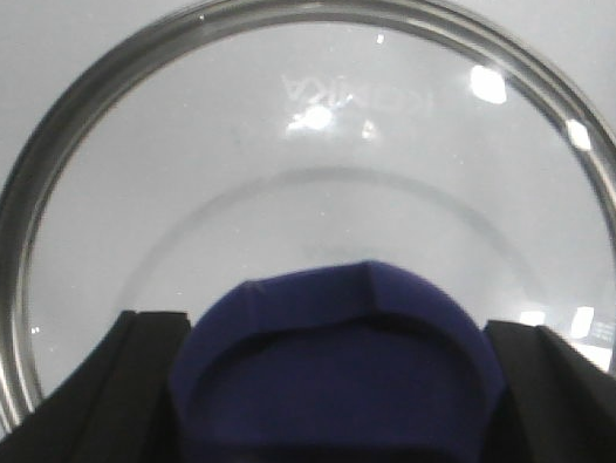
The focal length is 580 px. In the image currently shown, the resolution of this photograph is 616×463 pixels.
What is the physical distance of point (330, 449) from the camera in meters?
0.09

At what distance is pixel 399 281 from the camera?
9.1 cm

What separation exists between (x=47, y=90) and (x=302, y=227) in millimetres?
101

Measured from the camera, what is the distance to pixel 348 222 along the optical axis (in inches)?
8.00

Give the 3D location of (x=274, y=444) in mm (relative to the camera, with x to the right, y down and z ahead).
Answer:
(-5, 31, 85)

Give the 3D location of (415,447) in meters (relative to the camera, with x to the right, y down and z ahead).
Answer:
(0.016, 0.032, 0.085)

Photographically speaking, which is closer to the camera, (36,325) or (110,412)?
(110,412)

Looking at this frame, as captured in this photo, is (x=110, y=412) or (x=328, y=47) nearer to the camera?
(x=110, y=412)

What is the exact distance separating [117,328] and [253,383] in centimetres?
3.0

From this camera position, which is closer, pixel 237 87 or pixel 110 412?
pixel 110 412

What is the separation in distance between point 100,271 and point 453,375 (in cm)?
15.6

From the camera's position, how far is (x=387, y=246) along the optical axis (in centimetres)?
20.3

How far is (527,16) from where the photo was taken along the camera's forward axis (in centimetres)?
19.5

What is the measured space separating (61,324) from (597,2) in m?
0.22

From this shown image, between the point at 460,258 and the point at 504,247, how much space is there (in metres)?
0.02

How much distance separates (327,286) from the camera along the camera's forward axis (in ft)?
0.30

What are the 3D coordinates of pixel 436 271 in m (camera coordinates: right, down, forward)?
(0.046, 0.014, 0.203)

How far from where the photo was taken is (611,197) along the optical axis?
0.505 feet

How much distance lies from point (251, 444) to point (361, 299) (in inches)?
1.05

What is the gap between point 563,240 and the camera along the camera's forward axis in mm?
199

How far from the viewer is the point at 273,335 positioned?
0.09 metres
